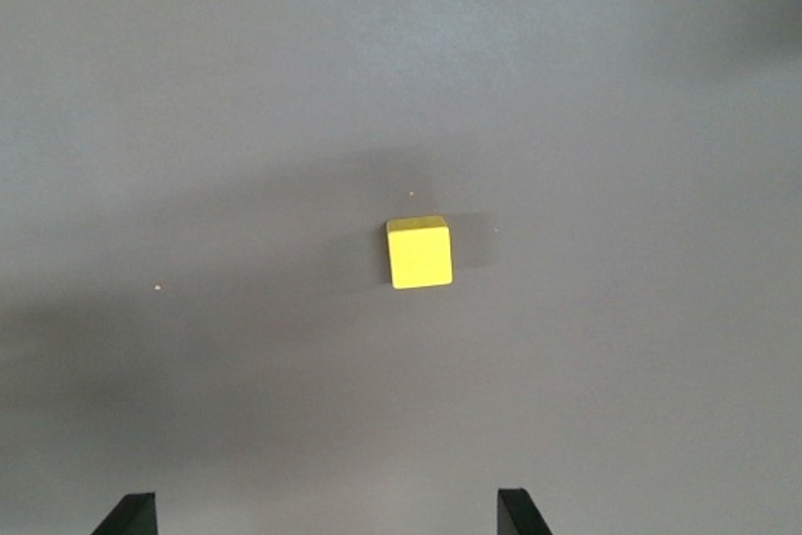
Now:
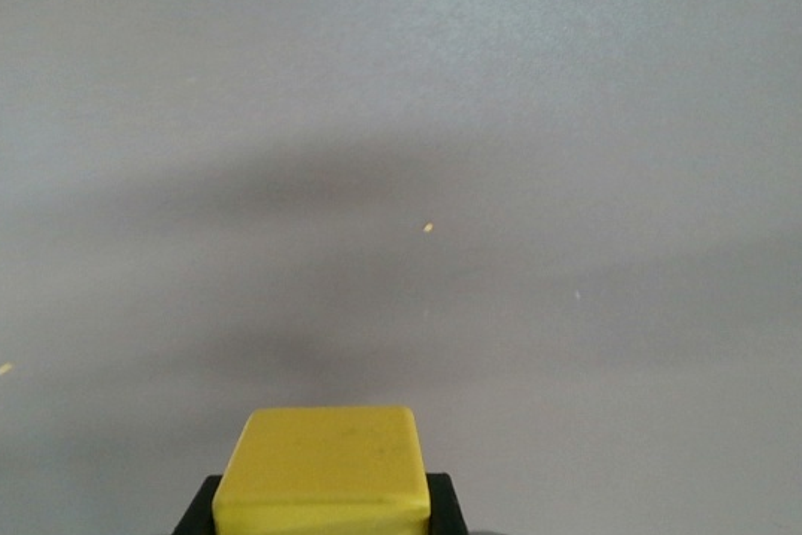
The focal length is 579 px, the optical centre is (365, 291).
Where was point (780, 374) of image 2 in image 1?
[619, 277]
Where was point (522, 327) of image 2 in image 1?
[470, 253]
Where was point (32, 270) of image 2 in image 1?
[179, 228]
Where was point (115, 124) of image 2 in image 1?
[235, 140]
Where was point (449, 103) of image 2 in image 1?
[424, 126]
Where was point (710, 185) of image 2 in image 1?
[569, 168]
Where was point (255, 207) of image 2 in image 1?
[315, 187]
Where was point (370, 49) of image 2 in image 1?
[381, 97]
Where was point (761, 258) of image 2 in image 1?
[601, 208]
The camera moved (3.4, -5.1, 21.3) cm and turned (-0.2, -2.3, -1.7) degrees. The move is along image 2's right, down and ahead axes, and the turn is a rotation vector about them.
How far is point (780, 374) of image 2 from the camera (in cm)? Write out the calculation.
In image 1: (619, 277)
Lens distortion: small
With the camera's turn undone = (619, 277) rotated by (0.2, 2.3, 1.7) degrees = (648, 283)
Parallax in x = 648 − 780 = -132 px
Pixels from centre = 648 − 365 = 283 px
Depth = (focal length × move right − pixels from centre × move ahead) / parallax = (579 × 3.4 − 283 × 21.3) / (-132) = (1968.6 − 6027.9) / (-132) = -4059.3 / (-132) = 30.8 cm
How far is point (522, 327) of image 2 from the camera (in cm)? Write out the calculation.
In image 1: (470, 253)
Lens distortion: small
With the camera's turn undone = (470, 253) rotated by (0.2, 2.3, 1.7) degrees = (495, 254)
Parallax in y = 254 − 327 = -73 px
Pixels from centre = 254 − 291 = -37 px
Depth = (focal length × move down − pixels from centre × move ahead) / parallax = (579 × (-5.1) − (-37) × 21.3) / (-73) = (-2952.9 − (-788.1)) / (-73) = -2164.8 / (-73) = 29.7 cm
